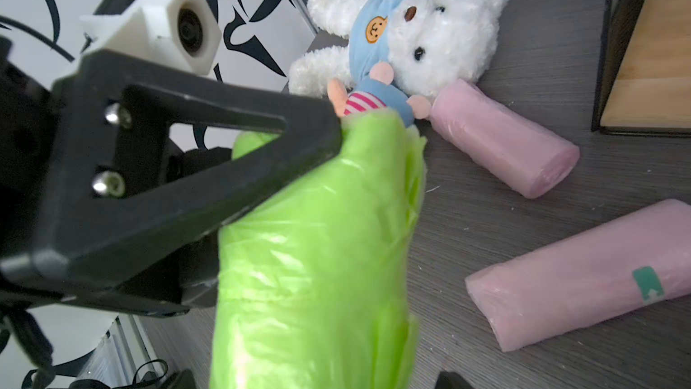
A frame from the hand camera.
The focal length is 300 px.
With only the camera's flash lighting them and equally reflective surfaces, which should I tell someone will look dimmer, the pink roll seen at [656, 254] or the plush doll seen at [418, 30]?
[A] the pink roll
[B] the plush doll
B
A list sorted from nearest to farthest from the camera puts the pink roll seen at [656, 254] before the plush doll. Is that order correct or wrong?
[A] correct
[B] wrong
A
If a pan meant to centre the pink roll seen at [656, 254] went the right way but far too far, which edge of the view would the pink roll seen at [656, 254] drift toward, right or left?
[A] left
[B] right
A
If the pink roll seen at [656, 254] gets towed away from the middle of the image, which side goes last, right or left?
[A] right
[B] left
B
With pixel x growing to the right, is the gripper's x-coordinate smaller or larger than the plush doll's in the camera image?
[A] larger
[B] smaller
B
